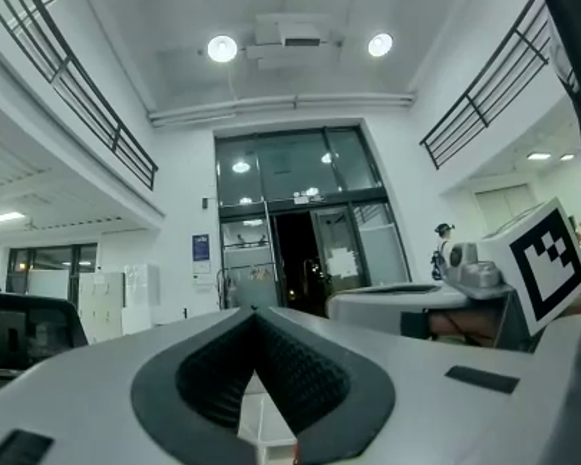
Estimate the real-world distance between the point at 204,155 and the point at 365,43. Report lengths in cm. 480.9cm.
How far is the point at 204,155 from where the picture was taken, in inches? 168.9in.
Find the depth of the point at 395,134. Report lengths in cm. 512.5cm.
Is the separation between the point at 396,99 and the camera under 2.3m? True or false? False.
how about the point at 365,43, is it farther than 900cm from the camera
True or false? False.
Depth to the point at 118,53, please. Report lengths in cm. 229.6cm.
